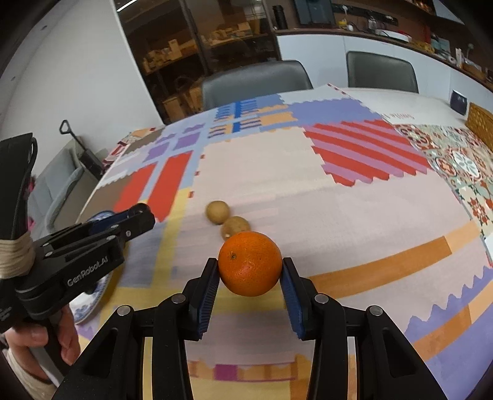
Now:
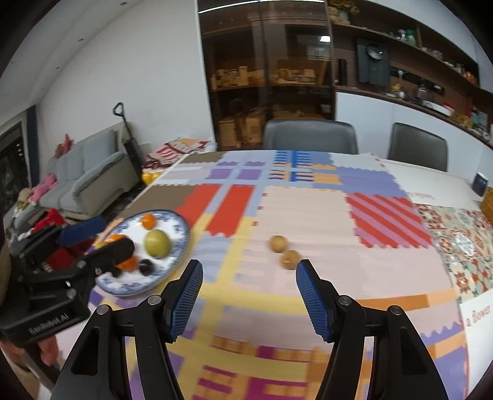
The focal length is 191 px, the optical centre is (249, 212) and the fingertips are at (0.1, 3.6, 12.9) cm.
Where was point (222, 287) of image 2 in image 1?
[158, 290]
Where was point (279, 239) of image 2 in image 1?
[218, 205]
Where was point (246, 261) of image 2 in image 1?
[183, 247]
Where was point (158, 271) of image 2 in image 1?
[99, 286]
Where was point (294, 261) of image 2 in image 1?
[238, 231]
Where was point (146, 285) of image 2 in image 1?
[90, 306]
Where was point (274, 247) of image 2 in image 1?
[213, 218]
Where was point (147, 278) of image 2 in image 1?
[92, 297]
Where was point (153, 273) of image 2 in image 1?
[96, 289]
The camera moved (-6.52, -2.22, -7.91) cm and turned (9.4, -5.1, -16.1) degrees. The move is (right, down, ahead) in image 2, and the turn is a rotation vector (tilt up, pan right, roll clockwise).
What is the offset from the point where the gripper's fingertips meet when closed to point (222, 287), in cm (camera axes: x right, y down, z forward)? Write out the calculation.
Same point in image 1: (158, 290)
Lens distortion: too large to triangulate
Depth by eye: about 24.7 cm
Right of the camera: about -3.7 cm
Down from the camera: about 10.4 cm
From the fingertips = (right, down, depth) - fingertips = (-3.7, 10.4, 24.7) - (0.1, 3.6, 12.9) = (-3.8, 6.8, 11.8) cm
Would the fingertips close on that exact spot? no
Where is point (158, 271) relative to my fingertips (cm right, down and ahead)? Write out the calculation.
Same point in image 1: (99, 286)
Lens distortion: too large to triangulate
Depth by eye: about 26.1 cm
Right of the camera: about -14.1 cm
Down from the camera: about 9.2 cm
From the fingertips = (right, down, depth) - fingertips = (-14.1, 9.2, 26.1) - (0.1, 3.6, 12.9) = (-14.2, 5.6, 13.2) cm
Would the fingertips close on that exact spot? no
